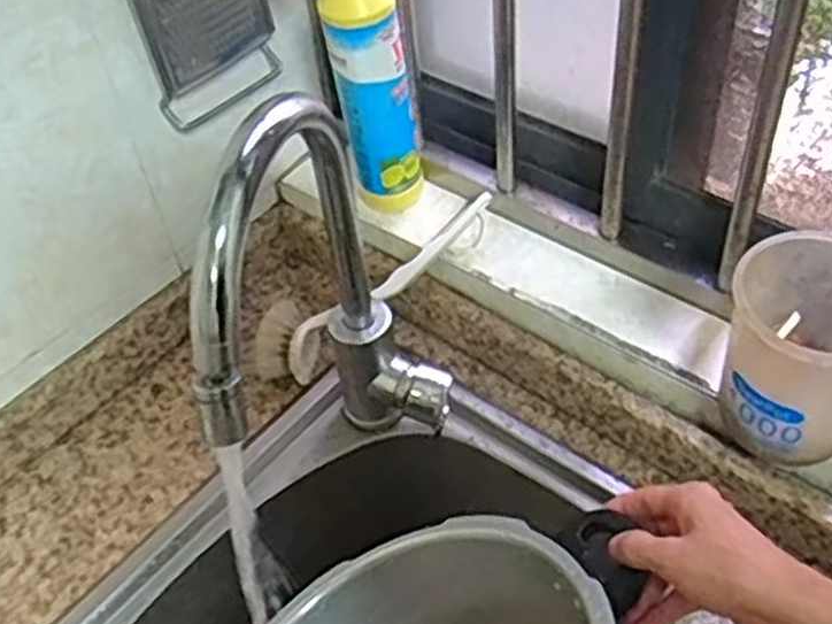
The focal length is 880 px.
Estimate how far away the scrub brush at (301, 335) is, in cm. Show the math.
Edges: (278, 379), (487, 191)
Physical span across the line of sight ≈ 23.3 cm
Span in pixels = √((487 − 278)² + (379 − 191)²) = 281 px
Depth = focal length × physical span / span in pixels = 880 × 23.3 / 281 = 73.0 cm
